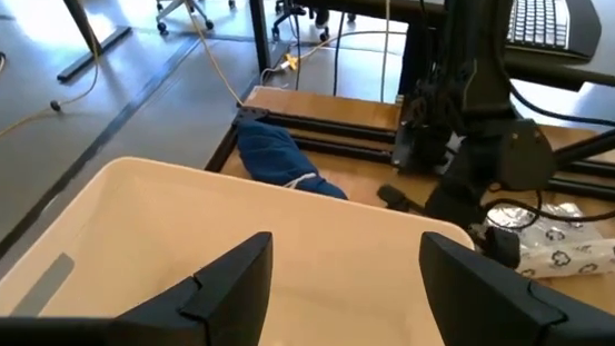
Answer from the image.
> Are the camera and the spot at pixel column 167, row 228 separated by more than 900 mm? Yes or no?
no
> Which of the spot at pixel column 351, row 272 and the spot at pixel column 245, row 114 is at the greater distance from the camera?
the spot at pixel column 245, row 114
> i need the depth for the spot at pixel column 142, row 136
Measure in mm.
2023 mm
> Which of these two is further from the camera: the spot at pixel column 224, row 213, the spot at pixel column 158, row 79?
the spot at pixel column 158, row 79
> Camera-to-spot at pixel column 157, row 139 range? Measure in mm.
1998 mm
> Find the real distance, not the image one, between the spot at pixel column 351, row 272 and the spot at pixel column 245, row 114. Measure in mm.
438 mm
